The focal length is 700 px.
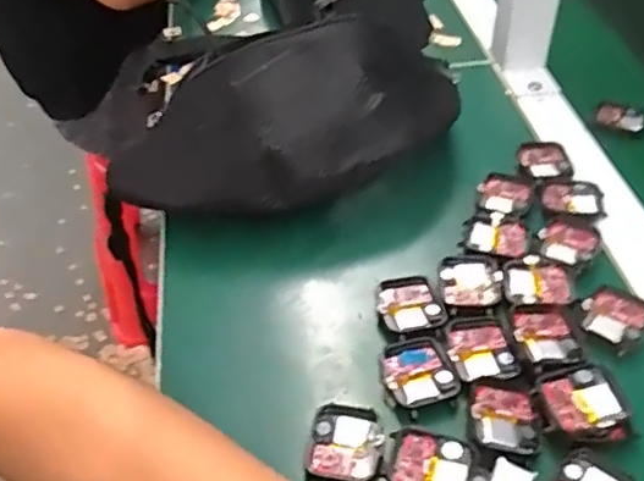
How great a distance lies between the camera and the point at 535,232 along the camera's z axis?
18.69 inches

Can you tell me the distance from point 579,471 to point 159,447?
0.205m

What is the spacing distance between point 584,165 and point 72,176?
1.555m

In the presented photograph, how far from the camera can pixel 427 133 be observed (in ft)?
1.634

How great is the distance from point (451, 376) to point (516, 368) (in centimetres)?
3.8

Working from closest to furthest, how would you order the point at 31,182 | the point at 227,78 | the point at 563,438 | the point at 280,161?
1. the point at 563,438
2. the point at 280,161
3. the point at 227,78
4. the point at 31,182

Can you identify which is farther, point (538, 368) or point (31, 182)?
point (31, 182)

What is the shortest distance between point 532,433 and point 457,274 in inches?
4.55

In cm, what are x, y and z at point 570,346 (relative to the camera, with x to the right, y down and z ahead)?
(14.1, 6.0, 40.0)

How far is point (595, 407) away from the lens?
368 millimetres

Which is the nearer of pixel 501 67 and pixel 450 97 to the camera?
pixel 450 97

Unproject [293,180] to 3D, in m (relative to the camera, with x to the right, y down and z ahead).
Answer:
(-0.018, -0.040, 0.464)

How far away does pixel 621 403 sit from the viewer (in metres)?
0.367

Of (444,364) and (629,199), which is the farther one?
(629,199)

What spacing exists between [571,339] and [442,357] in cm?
7.5

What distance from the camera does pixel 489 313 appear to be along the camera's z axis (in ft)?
1.397

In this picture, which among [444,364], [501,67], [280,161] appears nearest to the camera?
[444,364]

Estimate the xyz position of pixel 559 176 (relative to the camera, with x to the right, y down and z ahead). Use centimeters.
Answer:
(17.5, -4.7, 51.6)

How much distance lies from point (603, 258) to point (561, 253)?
0.087 feet

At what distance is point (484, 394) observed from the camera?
0.380 meters

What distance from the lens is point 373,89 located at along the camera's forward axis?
0.529m

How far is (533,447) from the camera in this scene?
364 millimetres

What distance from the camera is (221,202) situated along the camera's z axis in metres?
0.470
